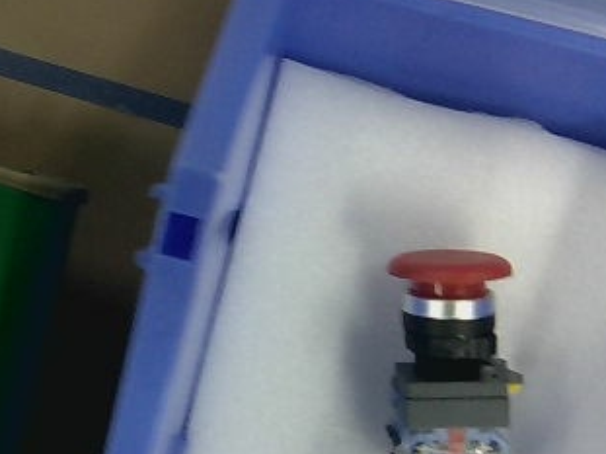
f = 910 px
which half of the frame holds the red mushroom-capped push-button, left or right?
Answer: Right.
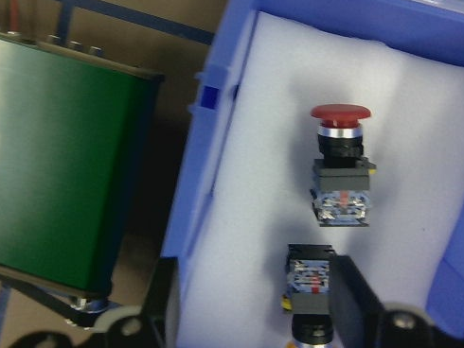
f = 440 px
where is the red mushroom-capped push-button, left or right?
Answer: Right.
